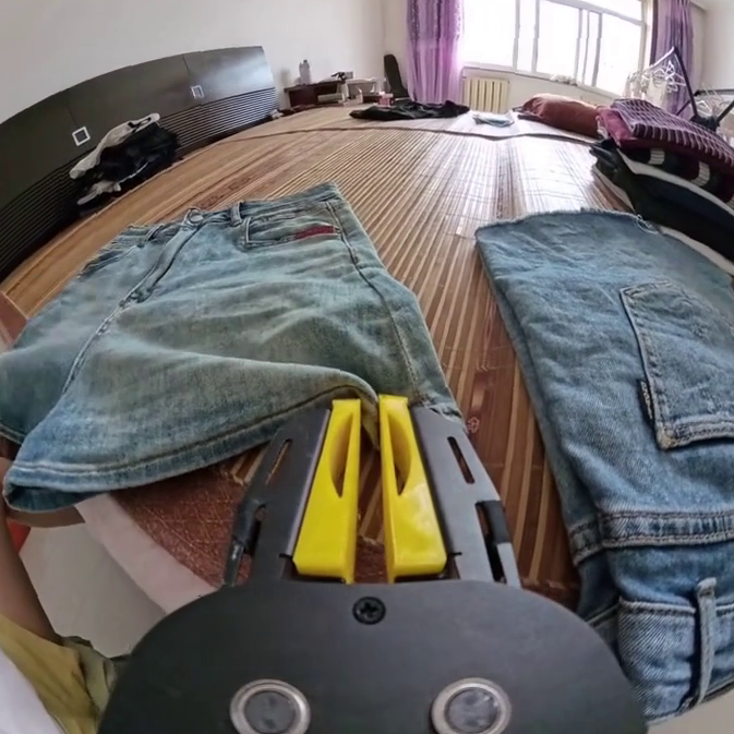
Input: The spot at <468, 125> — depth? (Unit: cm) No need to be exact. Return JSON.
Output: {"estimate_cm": 143}
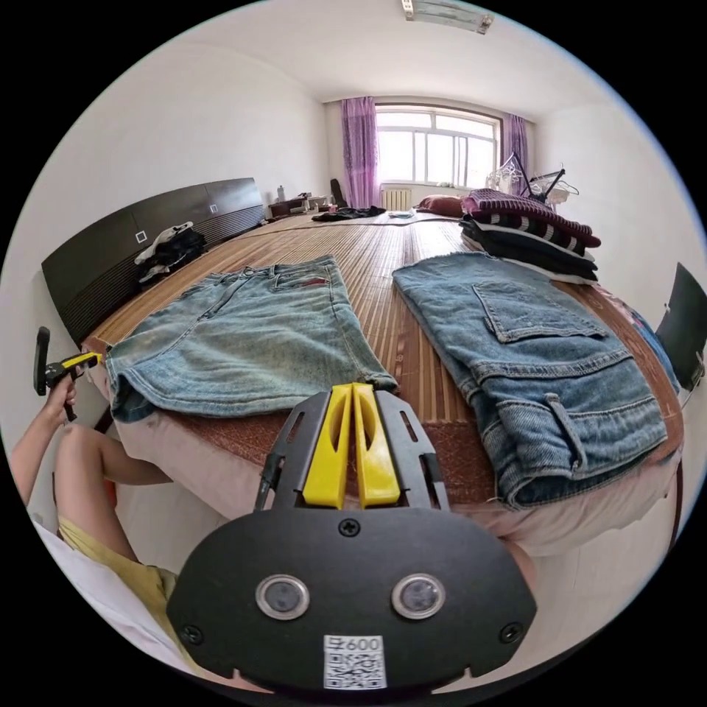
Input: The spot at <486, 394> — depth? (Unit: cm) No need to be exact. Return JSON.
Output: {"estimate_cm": 28}
